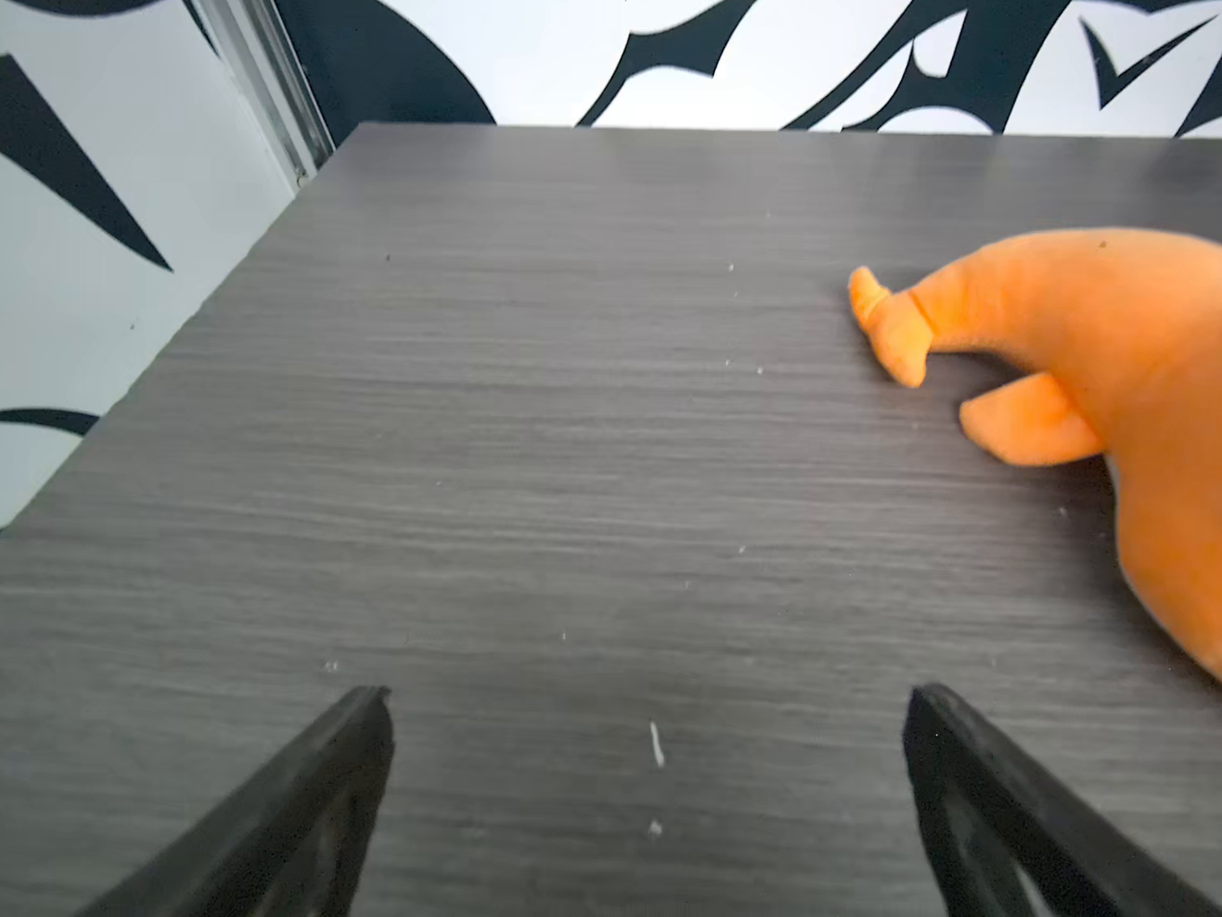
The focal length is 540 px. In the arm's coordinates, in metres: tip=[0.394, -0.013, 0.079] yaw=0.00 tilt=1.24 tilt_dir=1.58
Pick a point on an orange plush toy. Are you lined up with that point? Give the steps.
Orange plush toy: pixel (1188, 451)
Where the gripper would land if it went straight down: (641, 803)
Error right in the picture ≈ 0.153 m
Error up in the picture ≈ 0.068 m
Picture right, in the arm's axes = (cos(yaw), sin(yaw)) = (cos(0.00), sin(0.00)) = (1.000, 0.000)
Picture up, in the arm's axes = (-sin(yaw), cos(yaw)) = (0.000, 1.000)
Move = error right * picture right + error up * picture up = 0.153 * (1.000, 0.000) + 0.068 * (0.000, 1.000) = (0.153, 0.068) m
Target = tip + move = (0.394, -0.013) + (0.153, 0.068) = (0.547, 0.055) m
Length of the move = sqrt(0.153^2 + 0.068^2) = 0.167 m
Lined up (within 0.02 m)? 0.167 >= 0.02, so no
